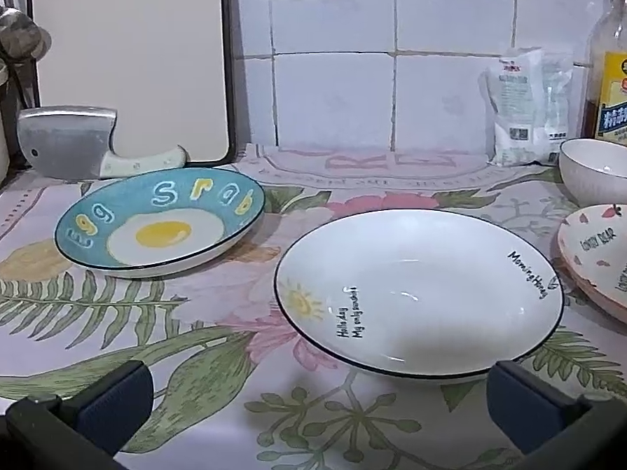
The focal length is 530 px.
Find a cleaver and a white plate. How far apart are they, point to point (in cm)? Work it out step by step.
Cleaver: at (78, 151), depth ≈ 62.3 cm
White plate: at (417, 295), depth ≈ 38.2 cm
Gap in the image plane ≈ 41.0 cm
Depth gap = 62.3 - 38.2 = 24.1 cm
Distance = sqrt(gap in the image plane^2 + depth gap^2) = sqrt(41.0^2 + 24.1^2) = 47.6 cm
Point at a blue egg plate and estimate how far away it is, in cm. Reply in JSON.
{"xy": [162, 232], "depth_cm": 48.4}
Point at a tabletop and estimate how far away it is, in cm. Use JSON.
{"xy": [43, 344], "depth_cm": 35.1}
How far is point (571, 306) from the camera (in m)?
0.370
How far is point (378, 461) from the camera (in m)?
0.269
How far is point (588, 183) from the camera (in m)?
0.468
